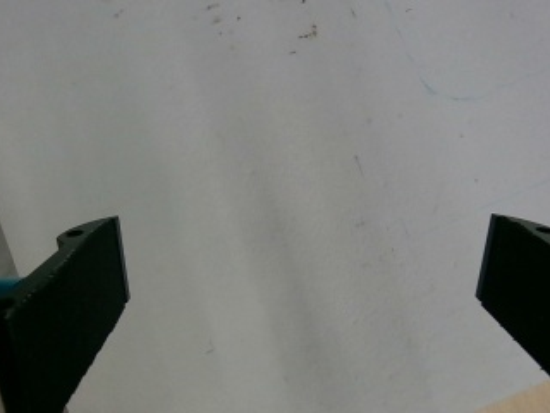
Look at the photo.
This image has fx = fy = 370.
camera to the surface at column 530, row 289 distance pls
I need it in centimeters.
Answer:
8cm.
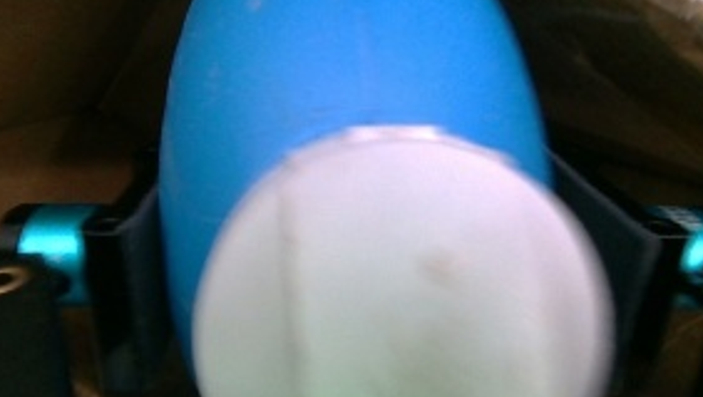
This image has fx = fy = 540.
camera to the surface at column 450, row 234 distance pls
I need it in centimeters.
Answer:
6cm.
